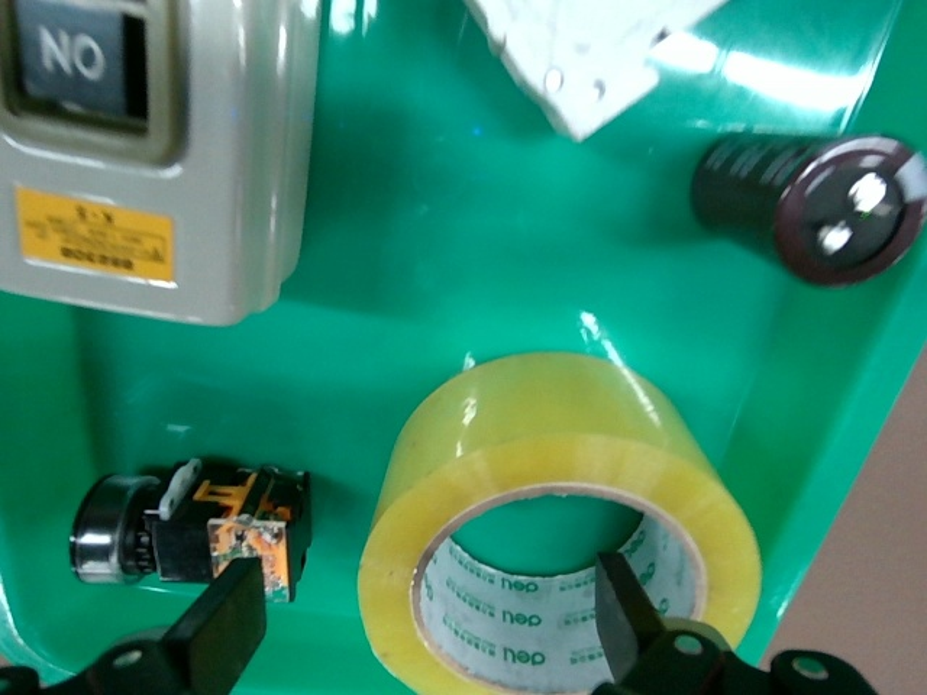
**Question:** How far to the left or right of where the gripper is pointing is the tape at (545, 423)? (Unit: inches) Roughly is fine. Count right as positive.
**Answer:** 1

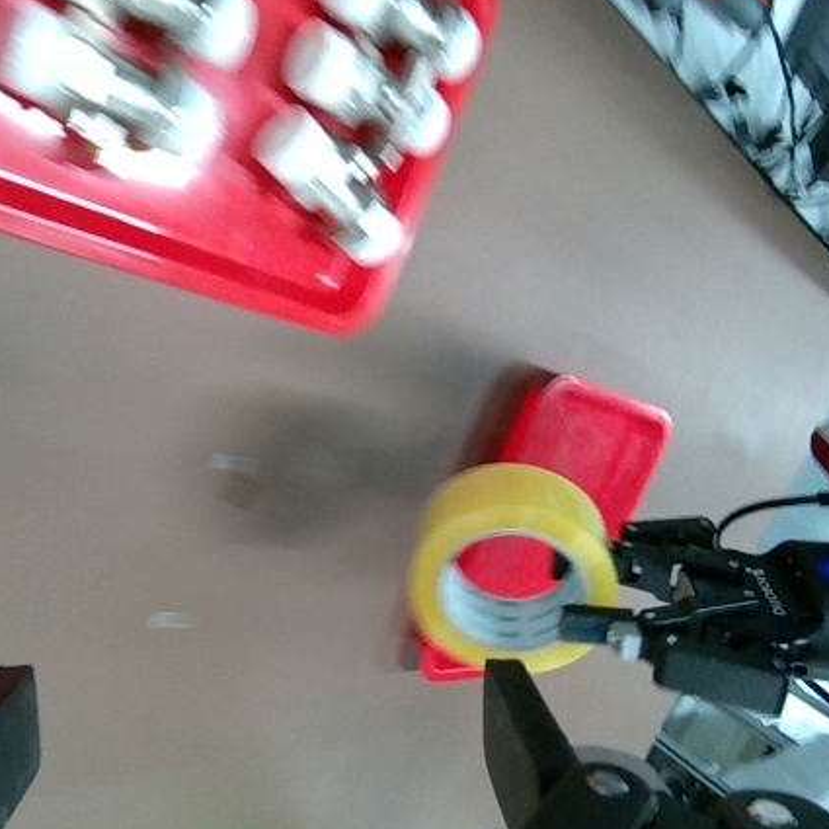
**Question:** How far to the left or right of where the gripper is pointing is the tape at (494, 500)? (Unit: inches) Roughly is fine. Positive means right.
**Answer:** 4

